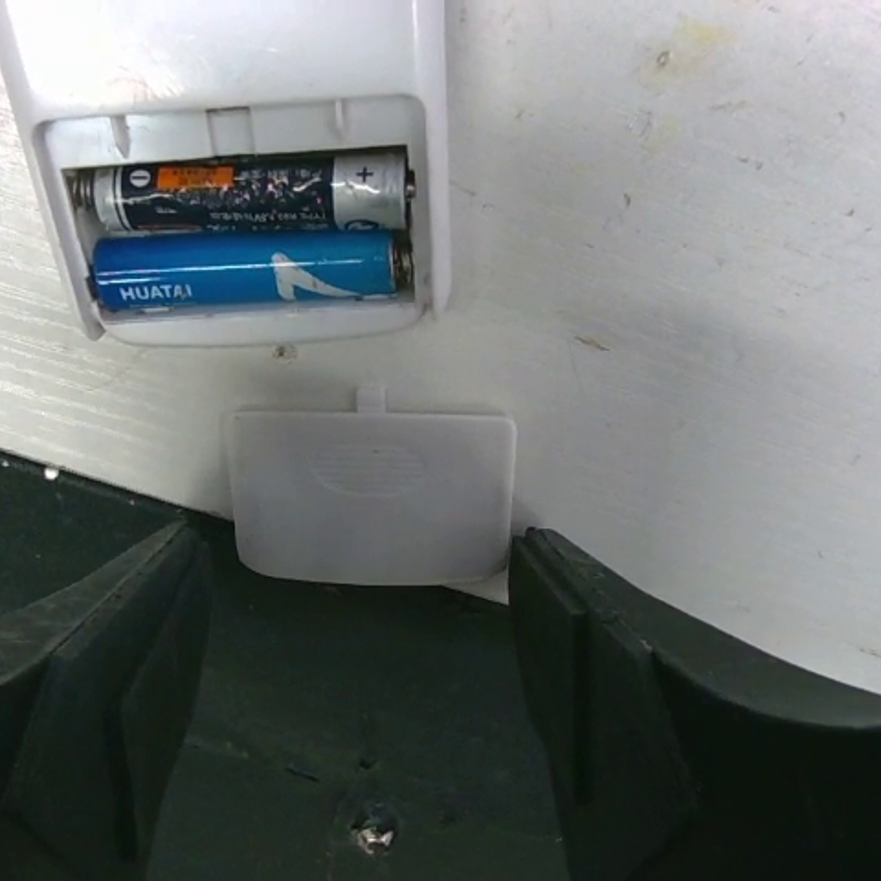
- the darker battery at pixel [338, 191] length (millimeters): 46
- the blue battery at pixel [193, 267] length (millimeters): 44
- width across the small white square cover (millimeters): 50
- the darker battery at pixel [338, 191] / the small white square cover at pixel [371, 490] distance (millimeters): 58
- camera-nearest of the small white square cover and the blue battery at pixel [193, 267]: blue battery
